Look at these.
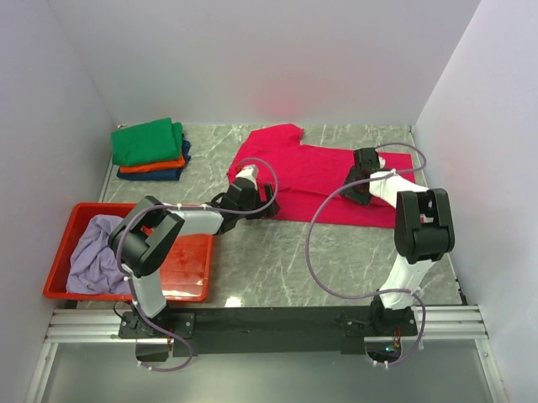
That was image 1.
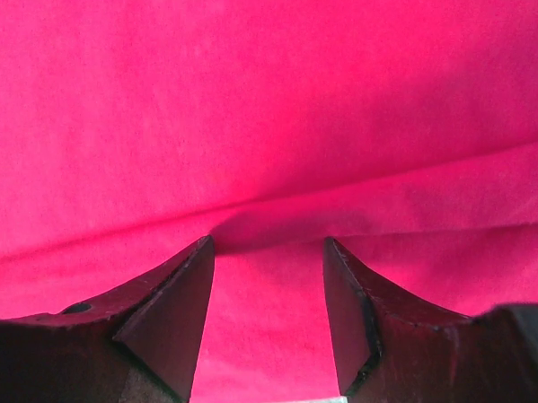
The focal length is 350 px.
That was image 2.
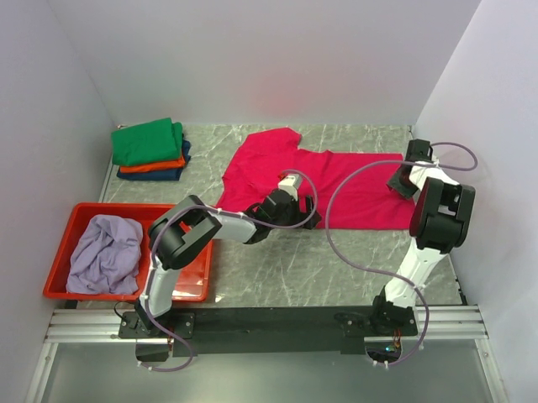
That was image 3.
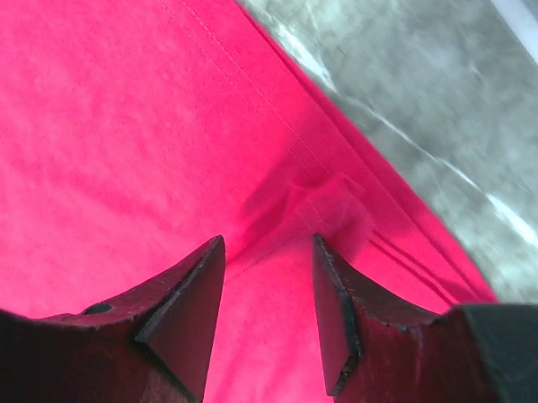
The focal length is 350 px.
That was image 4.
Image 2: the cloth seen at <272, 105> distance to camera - 13.5 centimeters
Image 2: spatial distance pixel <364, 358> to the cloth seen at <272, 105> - 9.5 centimeters
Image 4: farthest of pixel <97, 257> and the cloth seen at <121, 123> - pixel <97, 257>
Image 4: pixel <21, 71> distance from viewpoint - 15.3 centimeters
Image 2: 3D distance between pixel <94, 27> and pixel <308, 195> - 10.5 centimeters
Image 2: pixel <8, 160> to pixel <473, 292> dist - 21.6 centimeters
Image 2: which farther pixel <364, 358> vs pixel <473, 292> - pixel <473, 292>
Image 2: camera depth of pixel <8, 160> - 16.5 centimeters
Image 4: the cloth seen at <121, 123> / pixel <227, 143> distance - 4.8 centimeters
